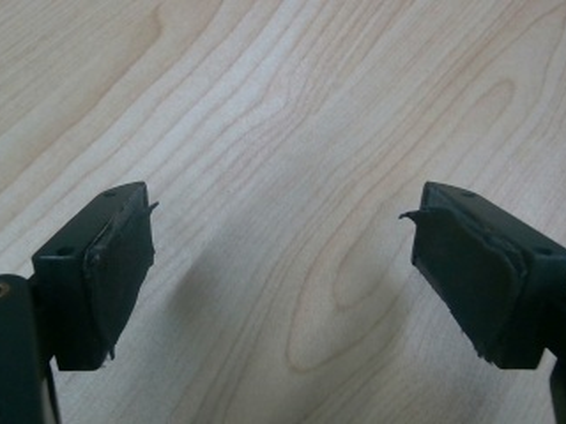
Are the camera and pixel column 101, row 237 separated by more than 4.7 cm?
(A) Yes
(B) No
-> A
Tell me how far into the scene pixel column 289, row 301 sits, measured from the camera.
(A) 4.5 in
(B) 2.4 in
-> A
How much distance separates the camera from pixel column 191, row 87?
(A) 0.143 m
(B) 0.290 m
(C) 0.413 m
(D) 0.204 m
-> A
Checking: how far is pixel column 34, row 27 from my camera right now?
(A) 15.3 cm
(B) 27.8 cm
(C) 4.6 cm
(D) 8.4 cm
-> A
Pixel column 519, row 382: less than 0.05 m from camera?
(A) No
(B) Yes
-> A
